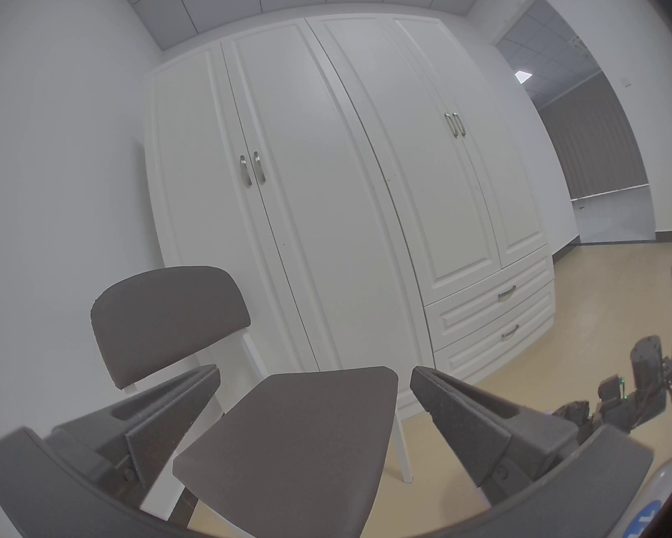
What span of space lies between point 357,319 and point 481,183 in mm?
709

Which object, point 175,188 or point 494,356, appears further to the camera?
point 494,356

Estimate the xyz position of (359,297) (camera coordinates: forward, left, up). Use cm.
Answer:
(67.1, -7.5, -9.1)

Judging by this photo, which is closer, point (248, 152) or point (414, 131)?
point (248, 152)

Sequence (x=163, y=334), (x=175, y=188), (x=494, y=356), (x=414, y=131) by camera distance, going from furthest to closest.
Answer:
(x=494, y=356) → (x=414, y=131) → (x=175, y=188) → (x=163, y=334)

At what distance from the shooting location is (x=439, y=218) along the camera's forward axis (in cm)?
69.8

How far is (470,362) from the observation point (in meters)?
0.745

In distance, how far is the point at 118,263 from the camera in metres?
0.545

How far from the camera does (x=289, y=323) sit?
0.646 meters

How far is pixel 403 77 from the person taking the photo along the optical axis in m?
0.660

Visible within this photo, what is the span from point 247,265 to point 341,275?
0.295 m

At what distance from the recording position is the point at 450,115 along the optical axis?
691mm

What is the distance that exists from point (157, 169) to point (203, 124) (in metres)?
0.233

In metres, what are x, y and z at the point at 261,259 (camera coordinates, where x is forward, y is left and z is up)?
(0.625, 0.227, 0.028)

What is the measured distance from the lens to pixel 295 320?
0.648m

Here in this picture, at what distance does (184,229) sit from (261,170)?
1.057 ft

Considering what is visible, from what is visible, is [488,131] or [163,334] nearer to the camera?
[163,334]

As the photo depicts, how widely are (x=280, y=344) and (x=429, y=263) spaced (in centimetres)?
56.0

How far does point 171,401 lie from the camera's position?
0.167ft

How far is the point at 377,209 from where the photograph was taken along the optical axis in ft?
2.183

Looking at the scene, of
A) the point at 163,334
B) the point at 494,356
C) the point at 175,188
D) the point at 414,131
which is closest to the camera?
the point at 163,334

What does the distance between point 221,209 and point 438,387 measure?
0.702m

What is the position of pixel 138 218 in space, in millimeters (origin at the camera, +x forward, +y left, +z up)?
(697, 880, 226)
